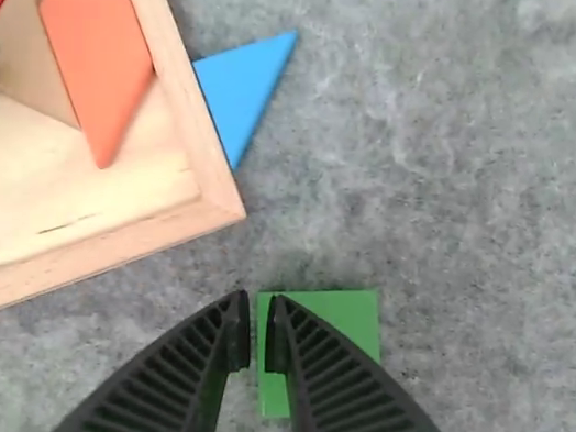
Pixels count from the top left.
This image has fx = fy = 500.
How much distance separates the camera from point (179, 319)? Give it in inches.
roughly 5.9 in
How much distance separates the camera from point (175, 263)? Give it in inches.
roughly 5.9 in
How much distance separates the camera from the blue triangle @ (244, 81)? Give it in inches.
roughly 6.0 in
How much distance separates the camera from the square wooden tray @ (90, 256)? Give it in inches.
roughly 5.6 in
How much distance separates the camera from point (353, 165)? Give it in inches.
roughly 6.3 in
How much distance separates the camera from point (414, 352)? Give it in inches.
roughly 6.2 in
